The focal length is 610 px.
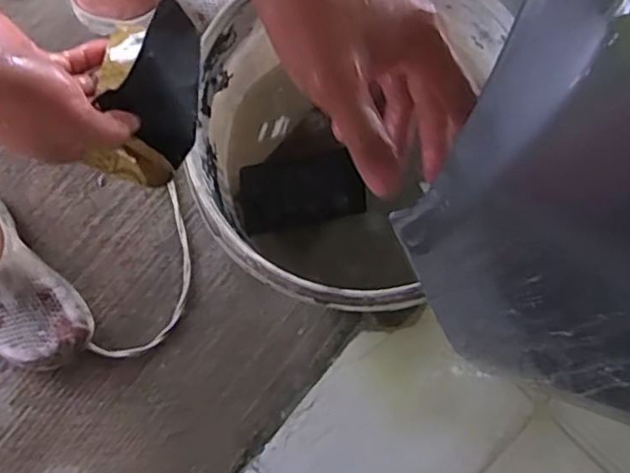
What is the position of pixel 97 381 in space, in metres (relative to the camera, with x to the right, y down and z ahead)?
(-0.277, 0.184, 0.785)

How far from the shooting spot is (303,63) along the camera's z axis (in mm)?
286

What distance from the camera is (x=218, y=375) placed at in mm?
780

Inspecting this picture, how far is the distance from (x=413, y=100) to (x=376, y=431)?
1.744ft

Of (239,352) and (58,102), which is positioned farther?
(239,352)

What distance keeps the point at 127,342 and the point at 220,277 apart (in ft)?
0.47

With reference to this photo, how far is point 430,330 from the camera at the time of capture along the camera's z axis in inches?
30.55

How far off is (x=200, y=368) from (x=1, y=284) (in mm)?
259

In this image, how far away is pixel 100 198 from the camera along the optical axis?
0.83m

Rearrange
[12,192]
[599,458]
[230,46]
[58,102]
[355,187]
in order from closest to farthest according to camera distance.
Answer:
1. [58,102]
2. [230,46]
3. [355,187]
4. [599,458]
5. [12,192]

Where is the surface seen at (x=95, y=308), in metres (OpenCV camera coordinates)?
(-0.285, 0.093, 0.801)

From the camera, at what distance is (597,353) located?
1.181 ft

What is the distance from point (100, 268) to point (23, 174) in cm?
17.1

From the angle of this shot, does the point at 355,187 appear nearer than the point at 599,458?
Yes

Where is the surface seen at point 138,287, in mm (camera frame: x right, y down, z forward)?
(-231, 67, 806)

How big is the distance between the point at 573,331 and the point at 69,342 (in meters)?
0.60

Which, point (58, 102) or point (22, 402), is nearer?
point (58, 102)

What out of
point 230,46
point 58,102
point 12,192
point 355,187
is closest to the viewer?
point 58,102

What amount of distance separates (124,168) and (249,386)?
1.467 ft

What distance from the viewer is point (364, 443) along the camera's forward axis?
30.14 inches

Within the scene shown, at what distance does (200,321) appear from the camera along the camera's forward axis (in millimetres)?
794

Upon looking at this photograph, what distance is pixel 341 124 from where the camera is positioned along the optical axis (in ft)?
0.97

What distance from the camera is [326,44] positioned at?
0.28 metres
